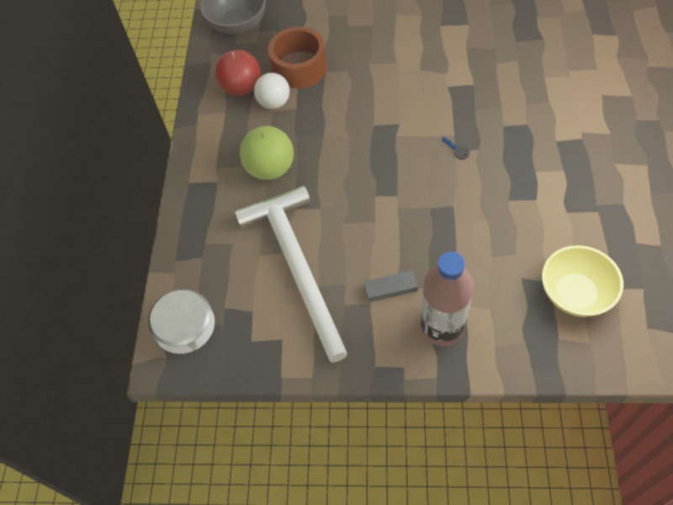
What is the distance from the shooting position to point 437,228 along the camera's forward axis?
1056mm

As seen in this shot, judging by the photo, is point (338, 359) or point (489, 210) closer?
point (338, 359)

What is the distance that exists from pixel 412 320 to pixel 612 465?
3.389 ft

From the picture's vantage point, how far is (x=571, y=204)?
3.484 ft

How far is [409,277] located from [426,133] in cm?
26.7

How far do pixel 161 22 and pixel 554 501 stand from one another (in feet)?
6.71

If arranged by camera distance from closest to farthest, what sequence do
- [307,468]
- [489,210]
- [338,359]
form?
[338,359]
[489,210]
[307,468]

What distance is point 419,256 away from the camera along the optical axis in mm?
1035

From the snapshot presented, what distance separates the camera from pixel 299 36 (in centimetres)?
122.3

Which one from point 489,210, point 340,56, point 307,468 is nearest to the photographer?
point 489,210

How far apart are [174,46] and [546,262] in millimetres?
1943

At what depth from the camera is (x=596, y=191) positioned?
1.07 metres

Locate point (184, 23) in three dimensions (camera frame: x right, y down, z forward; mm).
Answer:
(-548, -825, 2608)

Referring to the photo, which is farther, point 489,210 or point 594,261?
point 489,210

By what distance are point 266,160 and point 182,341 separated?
29.2 cm

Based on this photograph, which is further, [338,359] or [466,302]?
[338,359]

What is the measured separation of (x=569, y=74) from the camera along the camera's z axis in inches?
46.71

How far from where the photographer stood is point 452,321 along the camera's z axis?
89.6cm

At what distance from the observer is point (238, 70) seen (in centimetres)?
115.6

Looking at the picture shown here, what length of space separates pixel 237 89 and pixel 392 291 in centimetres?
43.6

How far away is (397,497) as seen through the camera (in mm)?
1740

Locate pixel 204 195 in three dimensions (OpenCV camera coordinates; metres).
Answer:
(-0.204, -0.088, 1.114)

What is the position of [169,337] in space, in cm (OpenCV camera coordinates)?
(-22.2, 11.2, 96.0)
